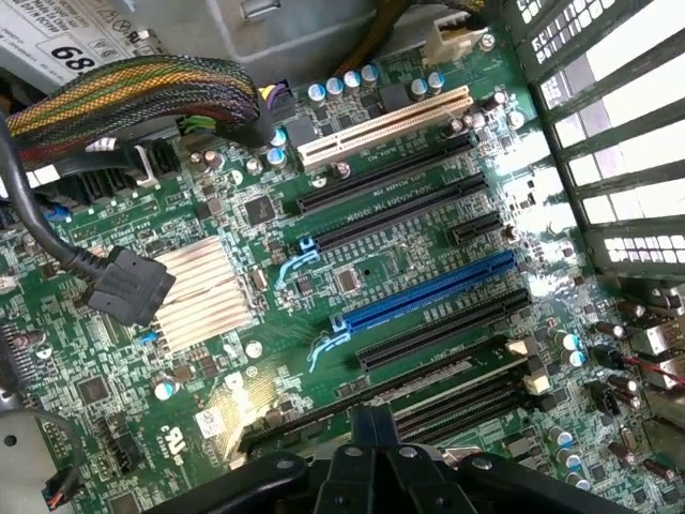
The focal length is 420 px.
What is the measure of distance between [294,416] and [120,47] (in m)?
0.17

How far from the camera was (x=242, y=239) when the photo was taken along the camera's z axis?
0.677 ft

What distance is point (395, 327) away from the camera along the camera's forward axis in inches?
8.37

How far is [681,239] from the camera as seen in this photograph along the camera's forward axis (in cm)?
16.2

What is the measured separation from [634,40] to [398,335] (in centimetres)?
15.4

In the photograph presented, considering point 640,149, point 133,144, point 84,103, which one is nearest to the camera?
point 84,103

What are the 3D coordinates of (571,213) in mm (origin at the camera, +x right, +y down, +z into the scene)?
(120, -25, 219)

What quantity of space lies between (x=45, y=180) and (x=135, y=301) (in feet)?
0.20

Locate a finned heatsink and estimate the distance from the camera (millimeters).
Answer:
[203,288], 198 millimeters

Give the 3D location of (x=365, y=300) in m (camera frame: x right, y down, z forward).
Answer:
(0.012, 0.019, 0.211)

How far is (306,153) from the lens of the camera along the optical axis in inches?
7.65

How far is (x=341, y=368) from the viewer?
21.1cm

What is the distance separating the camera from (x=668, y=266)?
0.17 meters

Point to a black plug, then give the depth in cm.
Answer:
(132, 286), 14.1 cm

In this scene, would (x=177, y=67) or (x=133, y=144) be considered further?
(x=133, y=144)

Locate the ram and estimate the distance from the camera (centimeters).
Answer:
(305,422), 20.5 centimeters

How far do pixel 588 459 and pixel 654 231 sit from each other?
0.13 metres

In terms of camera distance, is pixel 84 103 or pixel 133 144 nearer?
pixel 84 103

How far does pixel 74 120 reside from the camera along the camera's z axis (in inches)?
4.84

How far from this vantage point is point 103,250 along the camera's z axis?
20.2cm
